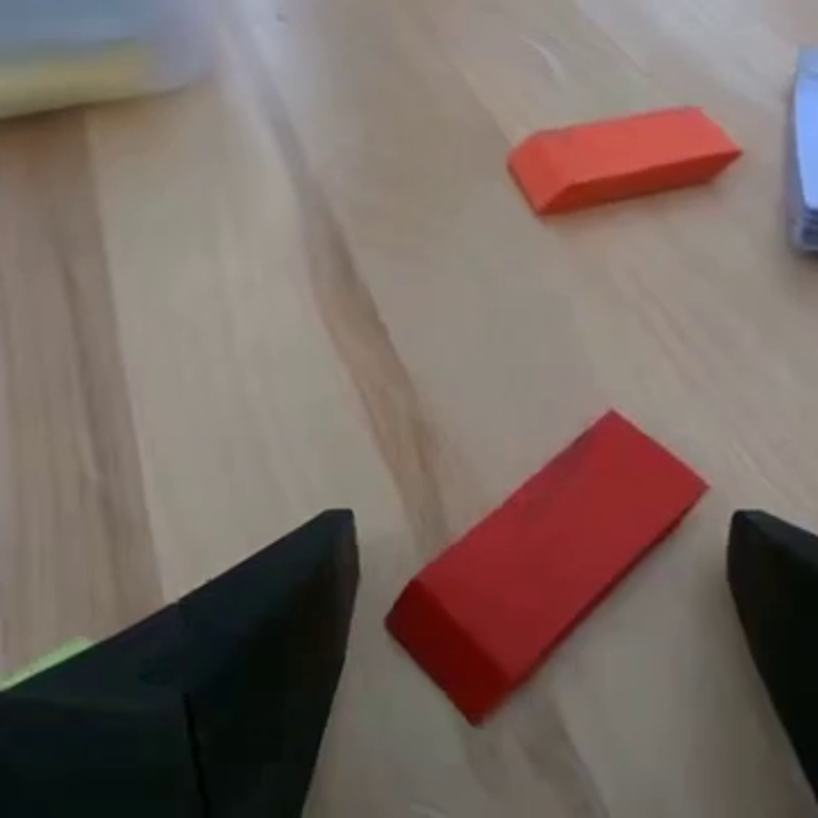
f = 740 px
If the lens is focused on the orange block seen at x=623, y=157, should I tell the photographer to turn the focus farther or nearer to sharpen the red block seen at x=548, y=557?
Nearer.

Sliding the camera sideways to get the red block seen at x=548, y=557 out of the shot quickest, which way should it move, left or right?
Left.

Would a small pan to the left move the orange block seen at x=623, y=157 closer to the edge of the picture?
Yes.

